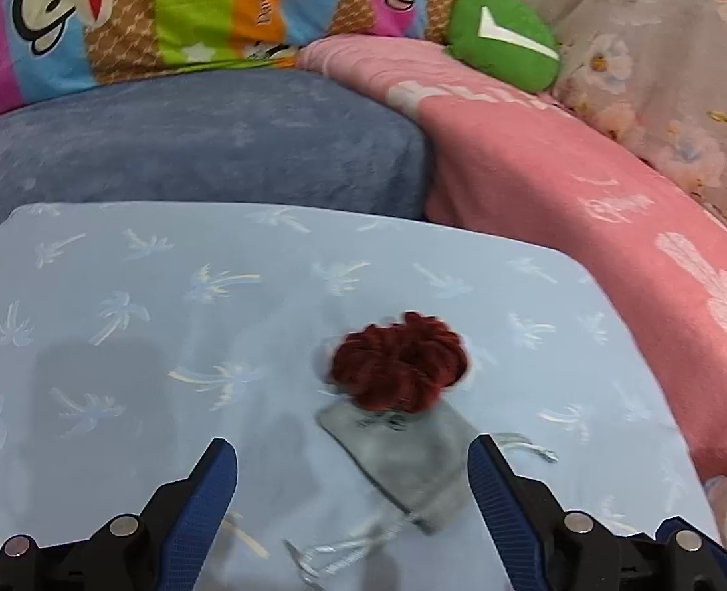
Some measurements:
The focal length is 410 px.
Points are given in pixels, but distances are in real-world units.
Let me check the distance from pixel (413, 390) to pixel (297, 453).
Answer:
About 7.6 cm apart.
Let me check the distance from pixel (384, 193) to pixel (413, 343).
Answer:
About 46.7 cm apart.
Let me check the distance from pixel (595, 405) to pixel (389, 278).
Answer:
About 20.0 cm apart.
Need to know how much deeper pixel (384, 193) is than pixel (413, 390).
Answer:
Close to 44.3 cm.
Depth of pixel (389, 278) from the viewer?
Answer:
About 33.0 cm.
